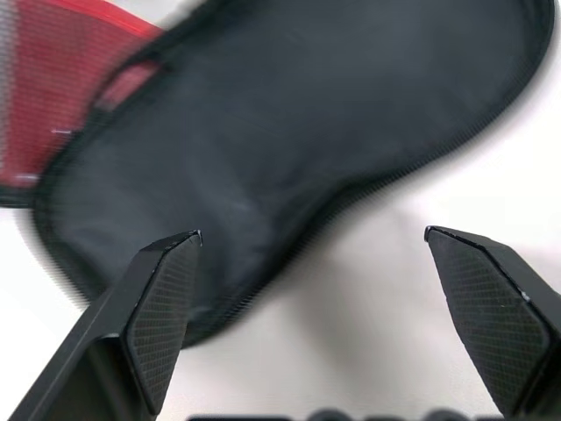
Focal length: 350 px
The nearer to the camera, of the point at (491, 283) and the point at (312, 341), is the point at (491, 283).
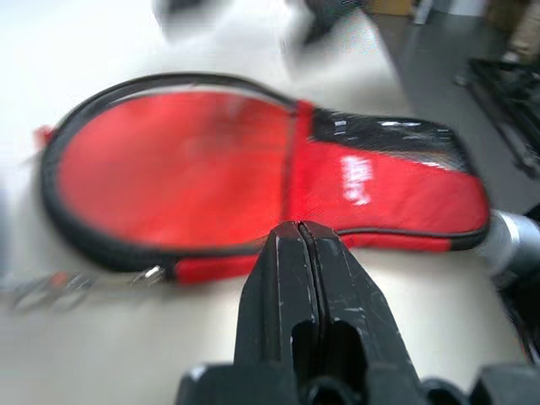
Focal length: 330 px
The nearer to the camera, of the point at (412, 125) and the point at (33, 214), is the point at (33, 214).
